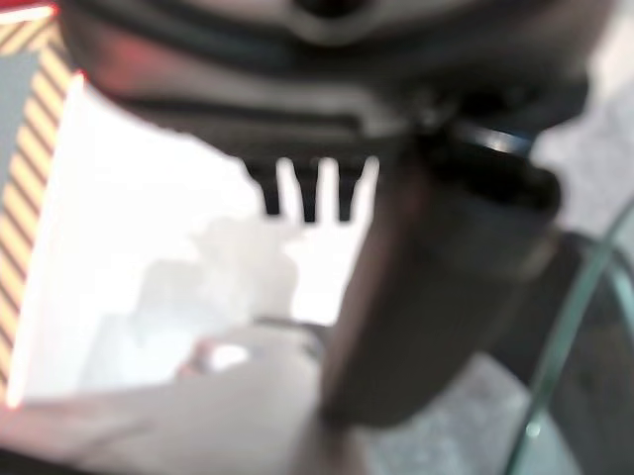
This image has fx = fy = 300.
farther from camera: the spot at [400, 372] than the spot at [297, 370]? No.
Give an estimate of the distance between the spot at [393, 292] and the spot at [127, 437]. Approx. 7.0 cm.
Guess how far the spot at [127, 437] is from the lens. Approx. 6.9 cm.
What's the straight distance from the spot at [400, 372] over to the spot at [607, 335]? Approx. 21.9 cm.
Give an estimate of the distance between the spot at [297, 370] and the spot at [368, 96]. Approx. 10.6 cm.
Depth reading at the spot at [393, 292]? Approx. 6.4 cm.
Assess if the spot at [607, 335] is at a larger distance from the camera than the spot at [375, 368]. Yes.
